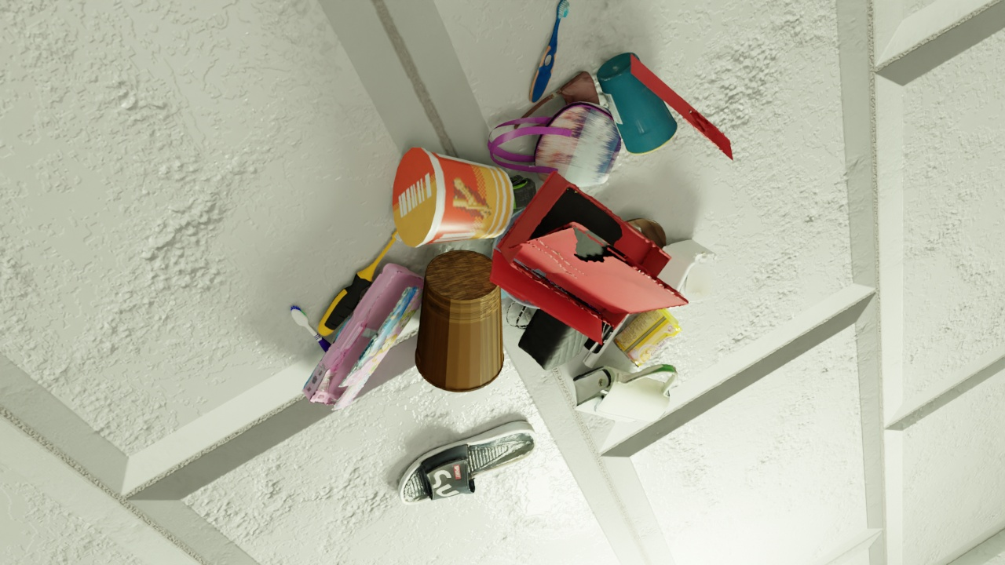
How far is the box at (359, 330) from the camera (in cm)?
101.9
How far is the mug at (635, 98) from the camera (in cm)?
97.9
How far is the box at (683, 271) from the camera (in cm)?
115.9
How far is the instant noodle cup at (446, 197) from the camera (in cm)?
93.6
